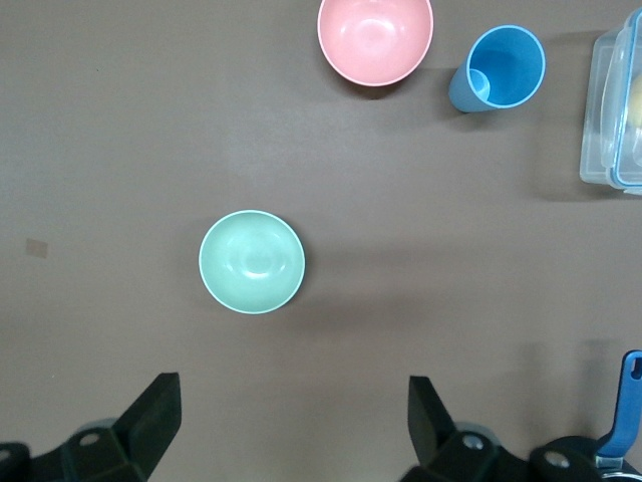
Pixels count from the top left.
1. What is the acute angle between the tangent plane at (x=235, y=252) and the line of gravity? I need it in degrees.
68
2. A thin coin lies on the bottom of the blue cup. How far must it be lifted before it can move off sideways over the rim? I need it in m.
0.104
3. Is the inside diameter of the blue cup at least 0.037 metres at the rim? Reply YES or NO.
YES
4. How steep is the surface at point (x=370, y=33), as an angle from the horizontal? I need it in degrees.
3
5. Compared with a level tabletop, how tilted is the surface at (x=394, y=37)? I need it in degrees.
22
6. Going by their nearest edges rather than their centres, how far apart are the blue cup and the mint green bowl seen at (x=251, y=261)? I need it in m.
0.257
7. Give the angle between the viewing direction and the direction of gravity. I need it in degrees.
9
